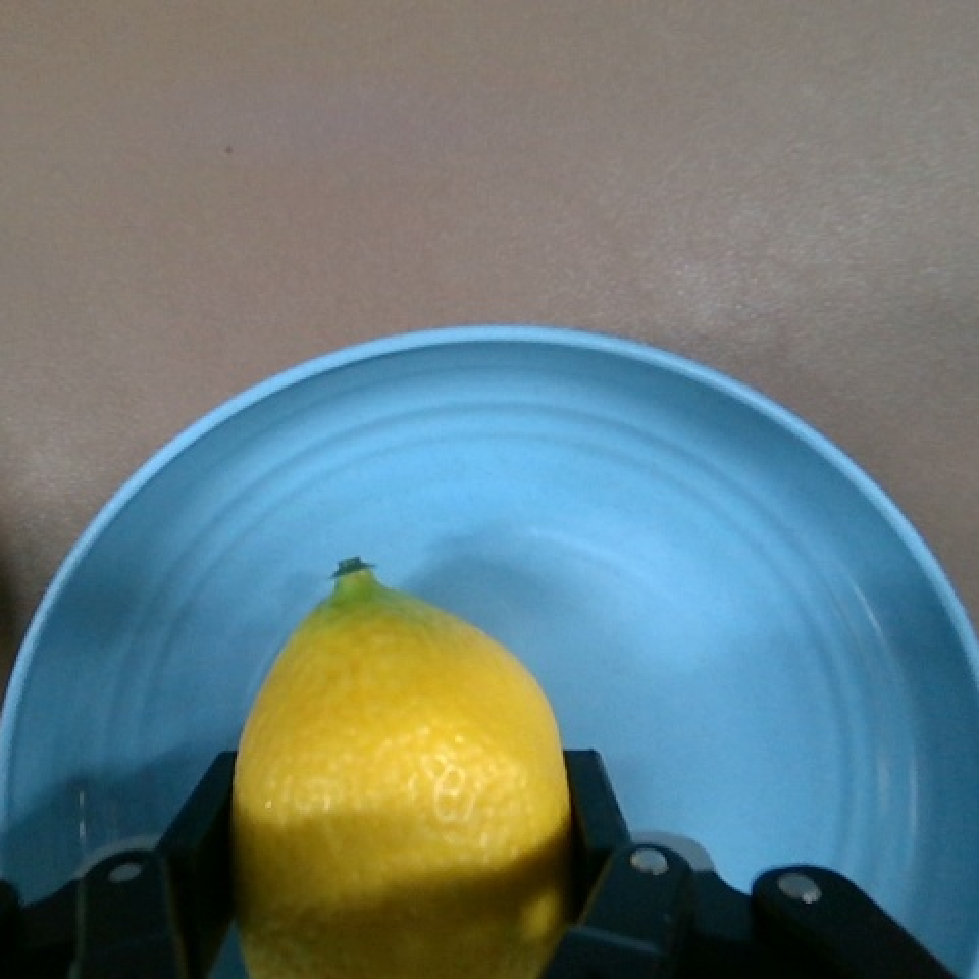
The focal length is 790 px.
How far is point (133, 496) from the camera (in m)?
0.151
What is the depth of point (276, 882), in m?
0.115
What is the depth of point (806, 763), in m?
0.169
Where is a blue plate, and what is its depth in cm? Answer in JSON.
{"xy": [731, 616], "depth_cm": 16.8}
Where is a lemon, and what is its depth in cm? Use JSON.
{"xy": [400, 810], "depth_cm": 11.2}
